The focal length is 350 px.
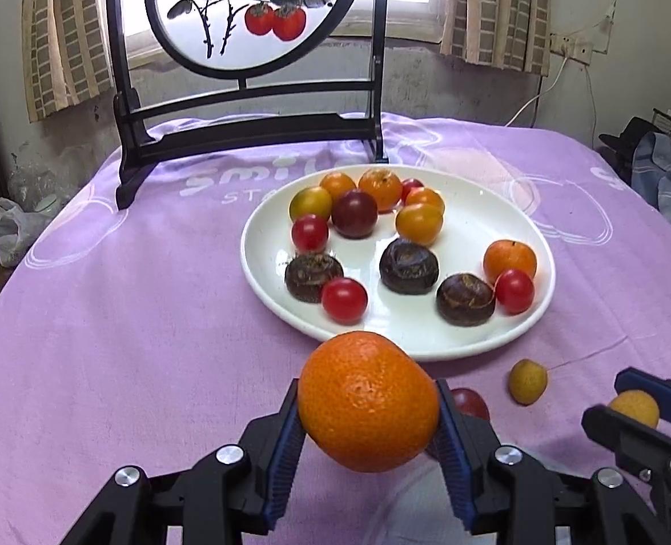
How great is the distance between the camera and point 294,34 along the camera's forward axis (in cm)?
33.4

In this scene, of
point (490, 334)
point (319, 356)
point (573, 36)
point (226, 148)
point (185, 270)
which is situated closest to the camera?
point (319, 356)

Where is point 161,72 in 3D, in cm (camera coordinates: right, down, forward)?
(-54.3, -62.0, 86.0)

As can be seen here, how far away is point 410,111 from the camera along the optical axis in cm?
102.0

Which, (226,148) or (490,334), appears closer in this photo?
(490,334)

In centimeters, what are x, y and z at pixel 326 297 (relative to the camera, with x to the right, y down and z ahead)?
(-0.6, 1.6, 22.5)

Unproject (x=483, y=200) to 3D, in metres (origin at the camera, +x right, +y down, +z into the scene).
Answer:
(0.150, -0.077, 0.333)

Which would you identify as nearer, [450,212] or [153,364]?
[153,364]

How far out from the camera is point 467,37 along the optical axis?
69.4 cm

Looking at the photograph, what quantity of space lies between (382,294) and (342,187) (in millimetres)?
120

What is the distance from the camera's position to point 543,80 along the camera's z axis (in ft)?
2.93

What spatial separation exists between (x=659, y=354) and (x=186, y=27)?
637mm

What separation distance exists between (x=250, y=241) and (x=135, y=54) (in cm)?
101.9

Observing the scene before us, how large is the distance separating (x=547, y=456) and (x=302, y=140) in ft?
1.44

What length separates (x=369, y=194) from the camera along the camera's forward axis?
0.31 m

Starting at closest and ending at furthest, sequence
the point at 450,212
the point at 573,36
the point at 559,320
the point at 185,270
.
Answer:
1. the point at 559,320
2. the point at 185,270
3. the point at 450,212
4. the point at 573,36

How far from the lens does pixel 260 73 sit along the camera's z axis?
0.38 meters

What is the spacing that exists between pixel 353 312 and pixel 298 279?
46mm

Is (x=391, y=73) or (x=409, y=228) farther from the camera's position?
(x=391, y=73)

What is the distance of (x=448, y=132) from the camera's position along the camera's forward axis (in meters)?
0.51

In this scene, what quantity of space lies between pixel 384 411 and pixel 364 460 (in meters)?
0.01

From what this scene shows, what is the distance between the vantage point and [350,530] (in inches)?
5.61

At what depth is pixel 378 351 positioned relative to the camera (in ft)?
0.32
